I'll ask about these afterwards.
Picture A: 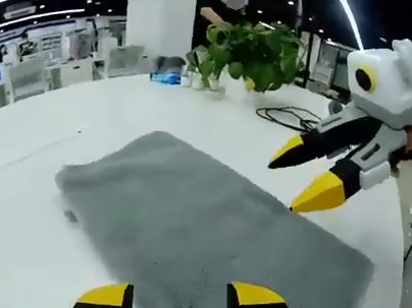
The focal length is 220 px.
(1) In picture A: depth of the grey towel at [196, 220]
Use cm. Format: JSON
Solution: {"estimate_cm": 21.6}
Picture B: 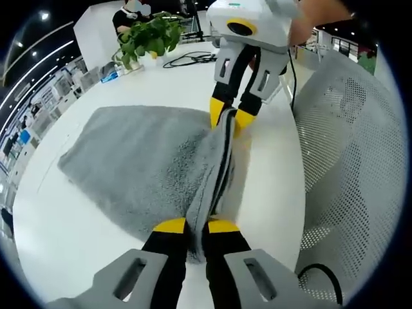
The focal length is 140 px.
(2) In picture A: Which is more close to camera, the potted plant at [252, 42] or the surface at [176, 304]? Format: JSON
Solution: {"estimate": "surface at [176, 304]"}
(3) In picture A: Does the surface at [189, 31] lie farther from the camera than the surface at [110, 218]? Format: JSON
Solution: {"estimate": true}
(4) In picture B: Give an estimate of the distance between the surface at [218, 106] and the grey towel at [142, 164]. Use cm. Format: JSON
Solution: {"estimate_cm": 12.2}
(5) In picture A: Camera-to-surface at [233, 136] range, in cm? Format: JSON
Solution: {"estimate_cm": 44.0}
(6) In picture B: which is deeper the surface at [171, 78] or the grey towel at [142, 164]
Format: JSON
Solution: {"estimate": "surface at [171, 78]"}
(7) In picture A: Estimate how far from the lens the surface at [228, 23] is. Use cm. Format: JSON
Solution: {"estimate_cm": 68.1}
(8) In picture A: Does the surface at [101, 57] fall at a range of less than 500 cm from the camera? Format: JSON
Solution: {"estimate": true}
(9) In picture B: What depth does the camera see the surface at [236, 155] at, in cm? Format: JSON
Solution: {"estimate_cm": 16.6}
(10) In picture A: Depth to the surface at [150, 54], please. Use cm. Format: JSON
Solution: {"estimate_cm": 303.3}
